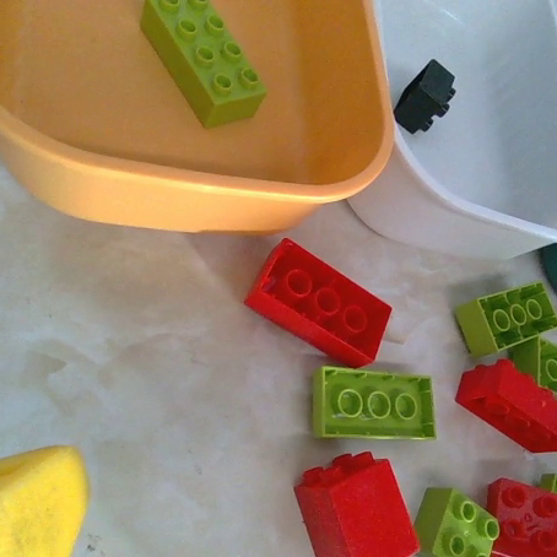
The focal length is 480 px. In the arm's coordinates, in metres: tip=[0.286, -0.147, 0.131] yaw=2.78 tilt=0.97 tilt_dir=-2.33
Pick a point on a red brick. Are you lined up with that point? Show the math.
Red brick: at (356, 515)
Going straight down, the gripper lands at: (175, 489)
Offset right in the picture ≈ 0.062 m
Offset up in the picture ≈ -0.009 m
Picture right, in the arm's axes = (cos(yaw), sin(yaw)) = (cos(2.78), sin(2.78)) = (-0.935, 0.354)
Picture up, in the arm's axes = (-sin(yaw), cos(yaw)) = (-0.354, -0.935)
Move = offset right * picture right + offset up * picture up = 0.062 * (-0.935, 0.354) + (-0.009) * (-0.354, -0.935) = (-0.055, 0.030) m
Target = tip + move = (0.286, -0.147) + (-0.055, 0.030) = (0.231, -0.117) m
Length of the move = sqrt((-0.055)^2 + 0.030^2) = 0.063 m
Lined up (within 0.02 m)? 0.063 >= 0.02, so no
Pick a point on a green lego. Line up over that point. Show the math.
Green lego: at (203, 55)
Going straight down, the gripper lands at: (175, 489)
Offset right in the picture ≈ -0.021 m (measured parallel to the ground, though from here the point appears right of the landing spot)
Offset up in the picture ≈ 0.193 m
Picture right, in the arm's axes = (cos(yaw), sin(yaw)) = (cos(2.78), sin(2.78)) = (-0.935, 0.354)
Picture up, in the arm's axes = (-sin(yaw), cos(yaw)) = (-0.354, -0.935)
Move = offset right * picture right + offset up * picture up = -0.021 * (-0.935, 0.354) + 0.193 * (-0.354, -0.935) = (-0.049, -0.188) m
Target = tip + move = (0.286, -0.147) + (-0.049, -0.188) = (0.237, -0.335) m
Length of the move = sqrt((-0.049)^2 + (-0.188)^2) = 0.194 m
Lined up already (within 0.02 m)? 0.194 >= 0.02, so no
